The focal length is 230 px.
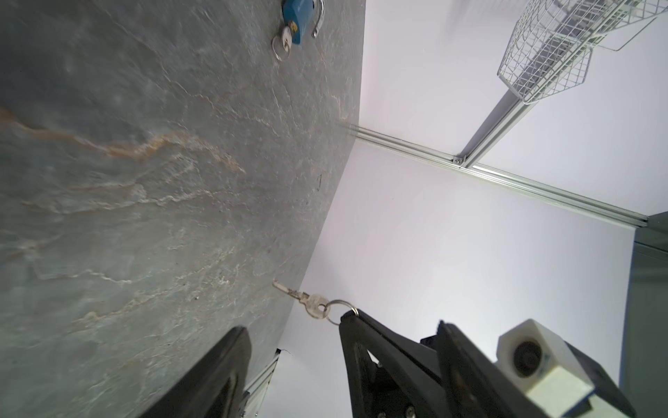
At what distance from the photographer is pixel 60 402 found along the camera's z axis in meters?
0.132

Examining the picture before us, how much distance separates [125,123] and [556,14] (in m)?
0.620

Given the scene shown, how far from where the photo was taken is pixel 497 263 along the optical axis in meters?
0.744

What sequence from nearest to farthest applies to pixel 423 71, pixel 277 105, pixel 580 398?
pixel 580 398 < pixel 277 105 < pixel 423 71

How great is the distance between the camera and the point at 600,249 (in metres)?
0.739

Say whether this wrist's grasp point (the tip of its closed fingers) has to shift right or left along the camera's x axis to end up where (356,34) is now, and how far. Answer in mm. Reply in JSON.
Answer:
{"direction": "right", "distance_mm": 36}

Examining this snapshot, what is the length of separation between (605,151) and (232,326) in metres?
0.893

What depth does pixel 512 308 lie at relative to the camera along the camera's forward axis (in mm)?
709

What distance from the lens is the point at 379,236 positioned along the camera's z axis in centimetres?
77.9

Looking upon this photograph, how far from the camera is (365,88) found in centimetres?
68.0

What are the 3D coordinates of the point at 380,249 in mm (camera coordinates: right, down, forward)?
(137, 132, 769)

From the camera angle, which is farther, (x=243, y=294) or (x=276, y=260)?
(x=276, y=260)

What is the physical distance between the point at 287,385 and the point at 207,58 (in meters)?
0.785

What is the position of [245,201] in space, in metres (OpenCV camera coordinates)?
(-0.100, -0.005, 0.253)

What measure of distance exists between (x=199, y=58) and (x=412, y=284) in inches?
29.26

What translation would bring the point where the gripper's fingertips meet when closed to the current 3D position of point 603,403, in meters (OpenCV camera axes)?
(0.124, 0.035, 0.015)

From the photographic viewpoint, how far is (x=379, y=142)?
2.792 ft

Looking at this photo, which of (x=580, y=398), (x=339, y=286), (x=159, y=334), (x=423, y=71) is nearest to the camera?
(x=580, y=398)

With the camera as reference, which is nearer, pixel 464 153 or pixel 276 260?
pixel 276 260

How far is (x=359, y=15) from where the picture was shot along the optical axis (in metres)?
0.432

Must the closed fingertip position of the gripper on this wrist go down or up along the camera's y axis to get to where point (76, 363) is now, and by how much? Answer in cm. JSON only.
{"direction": "down", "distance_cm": 3.3}

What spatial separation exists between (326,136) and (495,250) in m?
0.658

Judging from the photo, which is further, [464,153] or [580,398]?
[464,153]

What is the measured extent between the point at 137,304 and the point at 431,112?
0.733 m

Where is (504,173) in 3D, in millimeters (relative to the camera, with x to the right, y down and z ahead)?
(557, -101, 788)

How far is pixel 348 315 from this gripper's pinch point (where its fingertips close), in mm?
67

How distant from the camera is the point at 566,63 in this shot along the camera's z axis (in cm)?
42.1
